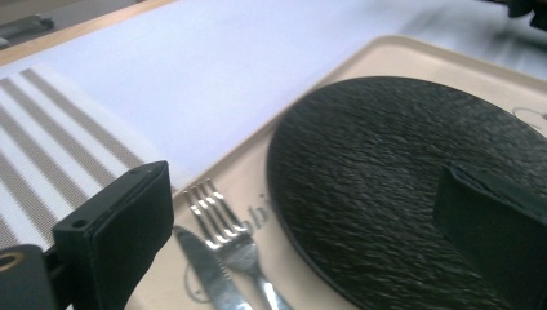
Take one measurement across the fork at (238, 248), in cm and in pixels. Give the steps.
Real size: about 2.2 cm
Endpoints: (222, 261), (251, 239)
Size in the image = sqrt((251 - 222)^2 + (261 - 239)^2) = 36 px
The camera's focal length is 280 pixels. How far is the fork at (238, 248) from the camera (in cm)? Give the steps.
Distance = focal length * real size / size in the image = 280 * 2.2 / 36 = 17.1 cm
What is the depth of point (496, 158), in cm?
21.3
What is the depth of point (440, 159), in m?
0.213
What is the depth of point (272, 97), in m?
0.282
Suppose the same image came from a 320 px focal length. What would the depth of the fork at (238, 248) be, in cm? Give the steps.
Distance = focal length * real size / size in the image = 320 * 2.2 / 36 = 19.6 cm
